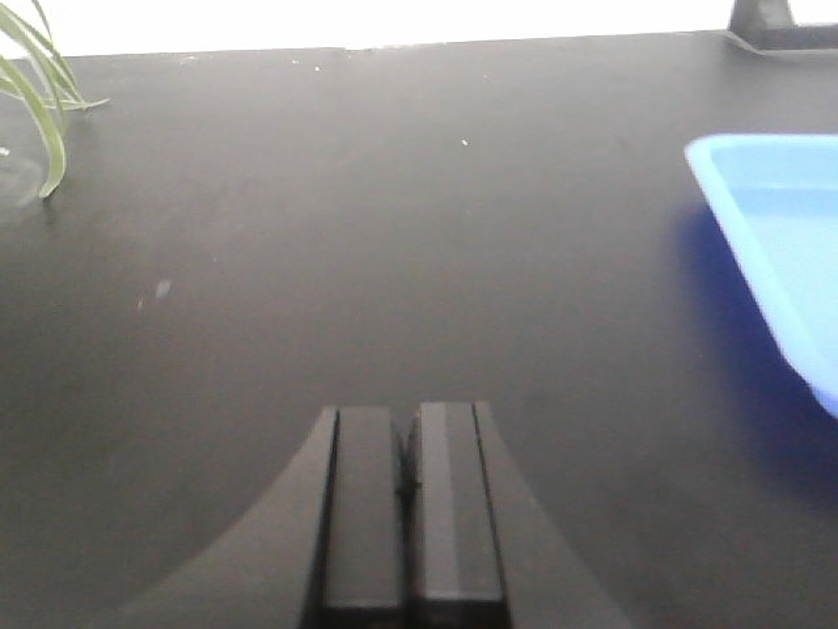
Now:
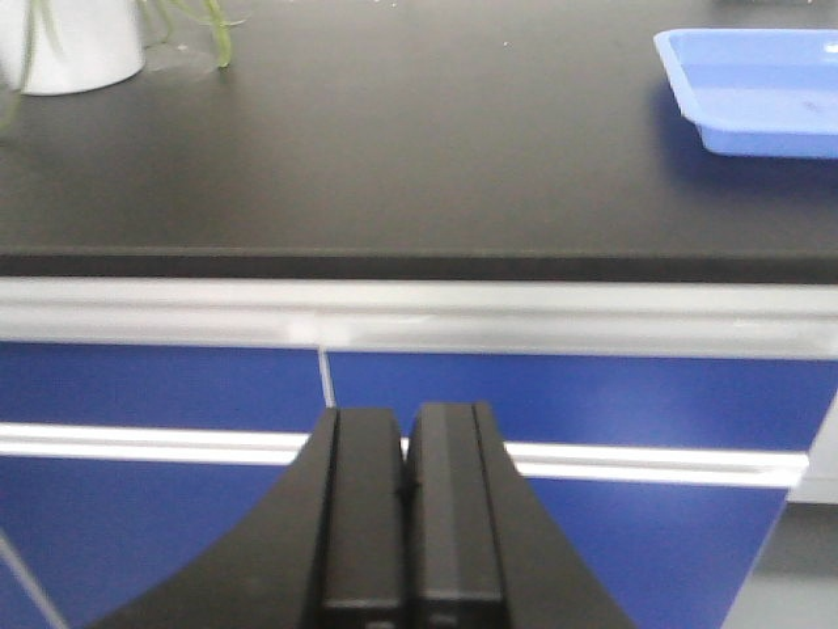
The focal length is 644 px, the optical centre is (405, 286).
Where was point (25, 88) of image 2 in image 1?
out of view
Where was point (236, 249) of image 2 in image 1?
out of view
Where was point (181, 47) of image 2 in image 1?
[2, 152]
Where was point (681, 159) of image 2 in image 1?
[790, 431]
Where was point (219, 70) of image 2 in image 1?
[39, 201]
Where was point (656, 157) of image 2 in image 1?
[744, 427]
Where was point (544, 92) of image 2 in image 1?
[527, 246]
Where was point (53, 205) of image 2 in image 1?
out of view
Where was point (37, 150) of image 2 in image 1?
out of view
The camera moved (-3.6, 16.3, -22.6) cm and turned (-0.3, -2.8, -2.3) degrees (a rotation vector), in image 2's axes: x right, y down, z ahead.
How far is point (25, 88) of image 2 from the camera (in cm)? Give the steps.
Same point in image 1: out of view, so can't triangulate
Estimated depth ≈ 66.3 cm
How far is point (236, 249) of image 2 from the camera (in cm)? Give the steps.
Same point in image 1: out of view, so can't triangulate
Estimated depth ≈ 41.9 cm
